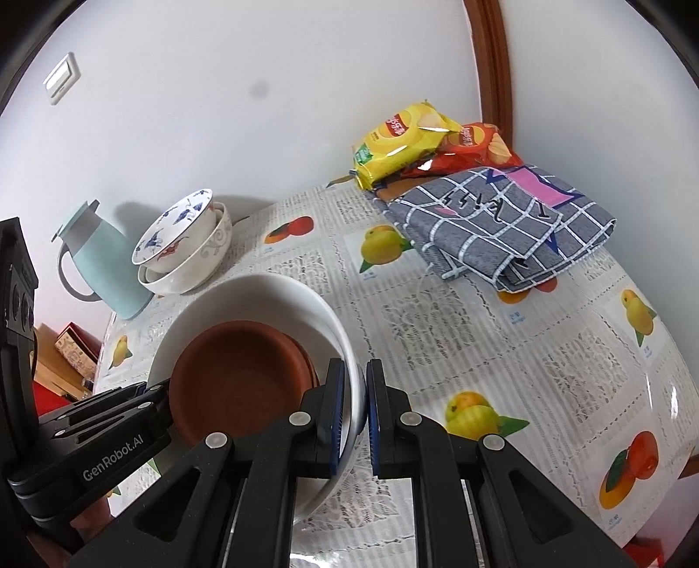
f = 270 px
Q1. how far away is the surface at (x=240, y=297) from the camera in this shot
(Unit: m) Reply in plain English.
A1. The estimated depth of the surface at (x=240, y=297) from the camera is 0.138m.

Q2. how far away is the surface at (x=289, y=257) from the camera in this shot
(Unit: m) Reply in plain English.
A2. The estimated depth of the surface at (x=289, y=257) from the camera is 0.361m.

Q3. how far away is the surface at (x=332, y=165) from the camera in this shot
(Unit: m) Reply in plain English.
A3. The estimated depth of the surface at (x=332, y=165) from the camera is 0.481m.

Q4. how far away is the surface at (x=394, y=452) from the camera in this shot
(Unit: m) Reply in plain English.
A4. The estimated depth of the surface at (x=394, y=452) from the camera is 0.068m.

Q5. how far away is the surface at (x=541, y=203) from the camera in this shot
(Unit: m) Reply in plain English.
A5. The estimated depth of the surface at (x=541, y=203) from the camera is 0.272m.

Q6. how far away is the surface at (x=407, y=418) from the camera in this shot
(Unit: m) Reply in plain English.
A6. The estimated depth of the surface at (x=407, y=418) from the camera is 0.077m.

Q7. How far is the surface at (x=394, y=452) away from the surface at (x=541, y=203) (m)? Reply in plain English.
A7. The straight-line distance between the surface at (x=394, y=452) and the surface at (x=541, y=203) is 0.349m.

